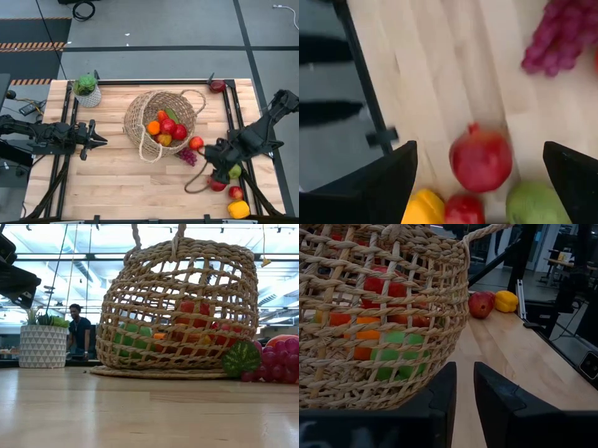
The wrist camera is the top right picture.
remaining stroke from the jaw tips to the yellow pepper seen at (425, 208) - 14 cm.
the green fruit seen at (536, 205) offset from fingertips - Right by 7 cm, down by 13 cm and forward by 9 cm.
the yellow pepper seen at (425, 208) sideways distance from gripper - Left by 7 cm.
the dark red fruit seen at (480, 159) distance along gripper axis - 10 cm.
